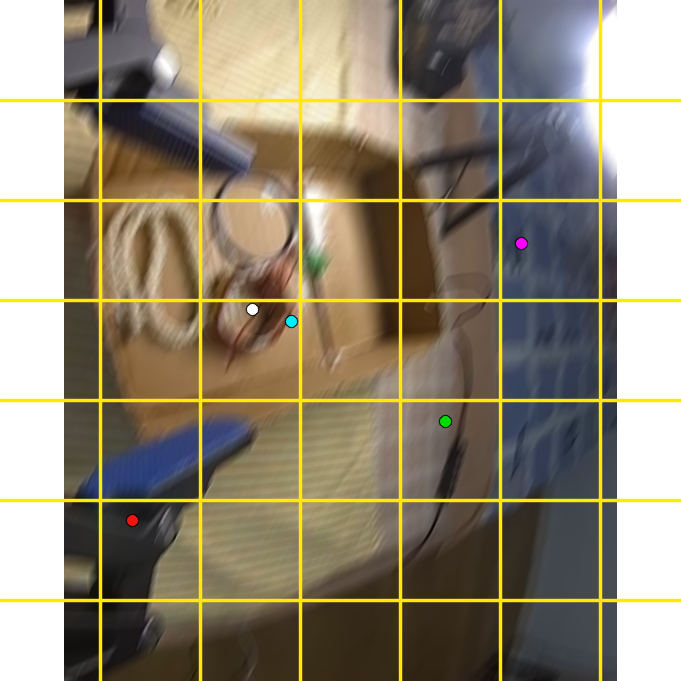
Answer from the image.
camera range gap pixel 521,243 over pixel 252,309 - 13.8 in
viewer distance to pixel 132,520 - 2.8 in
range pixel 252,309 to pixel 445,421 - 10.6 in
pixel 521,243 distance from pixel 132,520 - 27.7 in
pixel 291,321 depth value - 12.3 in
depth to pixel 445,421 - 17.7 in
